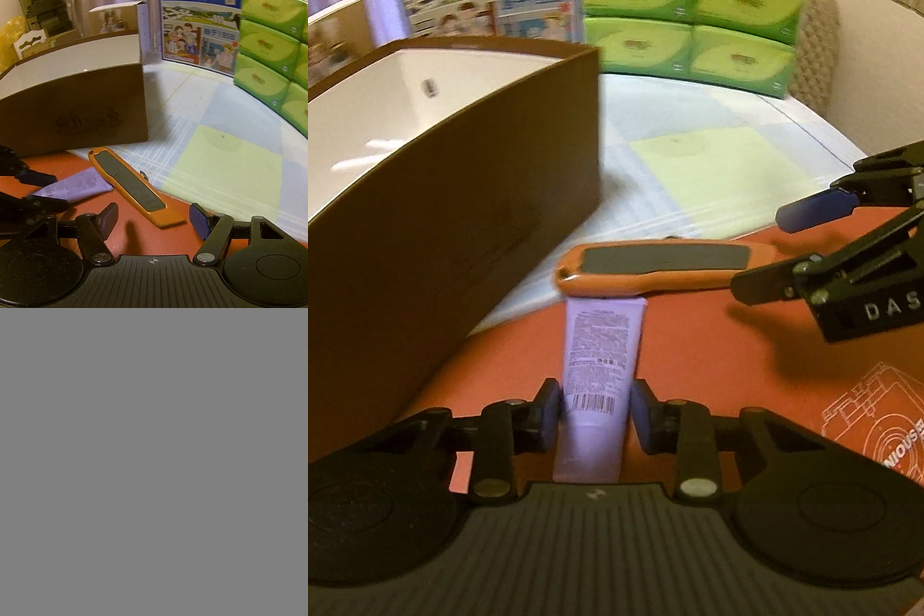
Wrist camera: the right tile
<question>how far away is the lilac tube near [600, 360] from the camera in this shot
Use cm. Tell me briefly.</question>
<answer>15.8 cm.</answer>
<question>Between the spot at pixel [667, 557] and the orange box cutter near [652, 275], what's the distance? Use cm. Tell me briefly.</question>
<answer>Estimated: 16.2 cm.</answer>
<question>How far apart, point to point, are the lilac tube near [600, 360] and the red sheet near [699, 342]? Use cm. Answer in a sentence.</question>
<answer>The distance is about 6.6 cm.</answer>
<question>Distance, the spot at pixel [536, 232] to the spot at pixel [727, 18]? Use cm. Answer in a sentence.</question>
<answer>I'd say 35.8 cm.</answer>
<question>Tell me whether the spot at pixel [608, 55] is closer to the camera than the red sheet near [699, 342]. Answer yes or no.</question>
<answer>No.</answer>
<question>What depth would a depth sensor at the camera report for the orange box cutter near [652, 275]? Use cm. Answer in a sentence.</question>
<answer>The depth is 19.6 cm.</answer>
